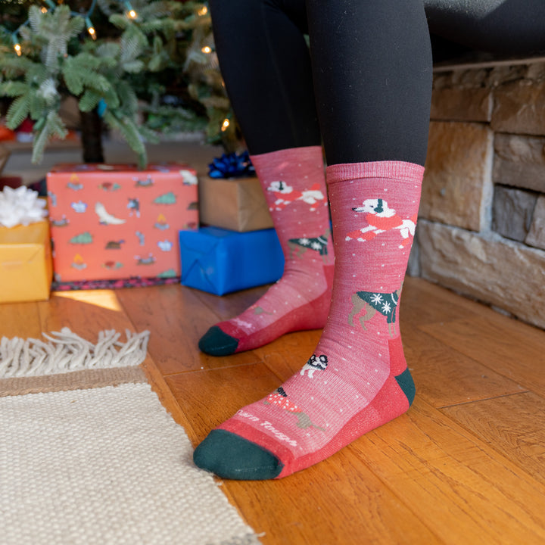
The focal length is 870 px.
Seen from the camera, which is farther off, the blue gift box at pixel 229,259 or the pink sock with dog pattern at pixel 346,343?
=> blue gift box
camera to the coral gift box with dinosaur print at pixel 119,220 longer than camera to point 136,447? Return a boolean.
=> true
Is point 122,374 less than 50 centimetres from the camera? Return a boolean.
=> false
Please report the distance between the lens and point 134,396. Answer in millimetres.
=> 963
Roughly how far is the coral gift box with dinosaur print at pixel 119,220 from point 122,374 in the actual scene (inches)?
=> 17.5
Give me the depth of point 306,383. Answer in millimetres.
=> 885
